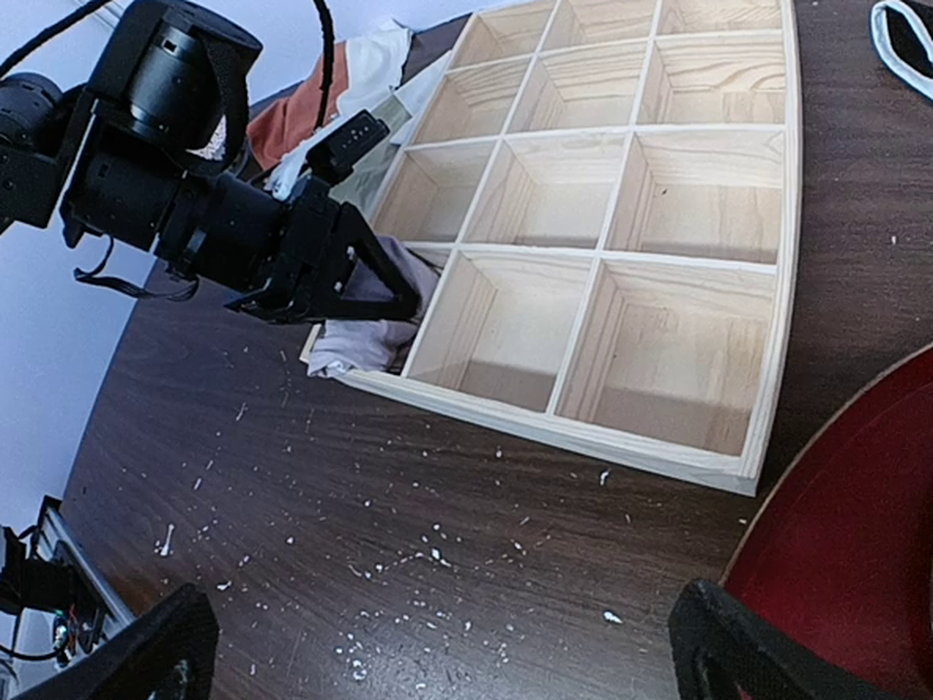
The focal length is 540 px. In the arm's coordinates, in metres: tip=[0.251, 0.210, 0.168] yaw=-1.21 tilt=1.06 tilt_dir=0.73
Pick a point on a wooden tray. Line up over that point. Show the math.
Wooden tray: at (555, 428)
Spot straight below the gripper: (639, 610)
Offset right in the image ~ -0.014 m
Offset up in the image ~ 0.077 m
Image right, in the arm's axes = (cos(yaw), sin(yaw)) = (cos(-1.21), sin(-1.21)) = (0.353, -0.936)
Image up, in the arm's axes = (-sin(yaw), cos(yaw)) = (0.936, 0.353)
Move = offset right * image right + offset up * image up = -0.014 * (0.353, -0.936) + 0.077 * (0.936, 0.353) = (0.067, 0.040) m
Goal = tip + move = (0.251, 0.210) + (0.067, 0.040) = (0.318, 0.250) m
Length of the move = sqrt(0.067**2 + 0.040**2) = 0.078 m
Lined up to begin with (within 0.02 m)? 0.078 >= 0.02, so no
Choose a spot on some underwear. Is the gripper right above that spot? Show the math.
Underwear: at (355, 344)
Spot straight below the gripper: (639, 610)
Offset right in the image ~ -0.130 m
Offset up in the image ~ 0.157 m
Image right, in the arm's axes = (cos(yaw), sin(yaw)) = (cos(-1.21), sin(-1.21)) = (0.353, -0.936)
Image up, in the arm's axes = (-sin(yaw), cos(yaw)) = (0.936, 0.353)
Move = offset right * image right + offset up * image up = -0.130 * (0.353, -0.936) + 0.157 * (0.936, 0.353) = (0.101, 0.177) m
Goal = tip + move = (0.251, 0.210) + (0.101, 0.177) = (0.352, 0.387) m
Length of the move = sqrt(0.101**2 + 0.177**2) = 0.204 m
Lined up (within 0.02 m)? 0.204 >= 0.02, so no
